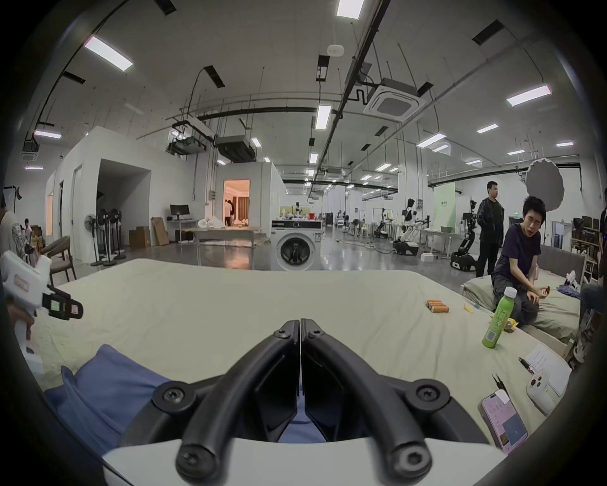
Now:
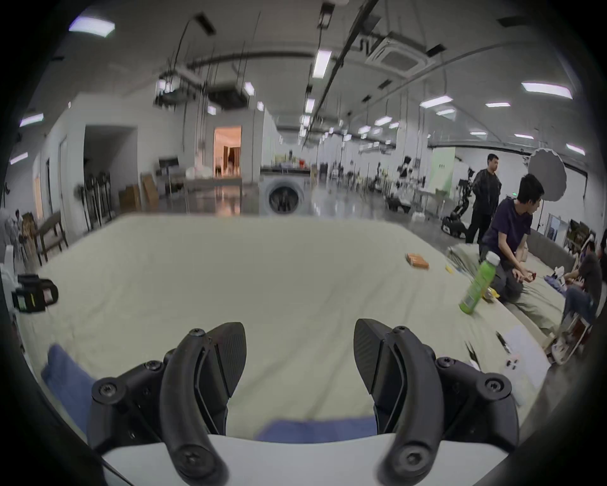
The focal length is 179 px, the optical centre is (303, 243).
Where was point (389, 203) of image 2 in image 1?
[396, 247]
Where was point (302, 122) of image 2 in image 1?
[306, 174]
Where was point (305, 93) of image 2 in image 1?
[309, 146]
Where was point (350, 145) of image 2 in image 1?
[353, 193]
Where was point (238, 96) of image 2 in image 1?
[246, 149]
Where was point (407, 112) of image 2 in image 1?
[405, 155]
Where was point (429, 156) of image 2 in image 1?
[430, 195]
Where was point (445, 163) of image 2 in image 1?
[447, 199]
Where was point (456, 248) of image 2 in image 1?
[469, 284]
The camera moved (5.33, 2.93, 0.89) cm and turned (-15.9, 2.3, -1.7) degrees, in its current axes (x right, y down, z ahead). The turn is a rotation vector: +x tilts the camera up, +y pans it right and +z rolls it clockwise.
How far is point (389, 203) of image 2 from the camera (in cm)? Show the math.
Same point in image 1: (396, 247)
Lens distortion: too large to triangulate
Estimated depth ~ 439.1 cm
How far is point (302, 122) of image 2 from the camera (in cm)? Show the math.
Same point in image 1: (306, 174)
Lens distortion: too large to triangulate
Estimated depth ~ 681.9 cm
